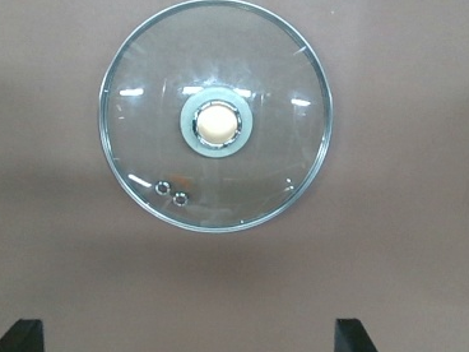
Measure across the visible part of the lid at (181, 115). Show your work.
Real size ≈ 23.7 cm
Edges: (100, 115), (330, 115)
Size in the image = 330 - 100 = 230 px
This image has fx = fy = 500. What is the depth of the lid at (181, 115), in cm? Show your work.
Depth = focal length · real size / size in the image = 500 · 23.7 / 230 = 51.5 cm
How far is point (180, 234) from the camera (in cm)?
52.1
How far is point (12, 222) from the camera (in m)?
0.51
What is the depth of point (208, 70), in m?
0.50
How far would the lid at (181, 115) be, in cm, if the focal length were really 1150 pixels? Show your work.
Depth = focal length · real size / size in the image = 1150 · 23.7 / 230 = 118.5 cm
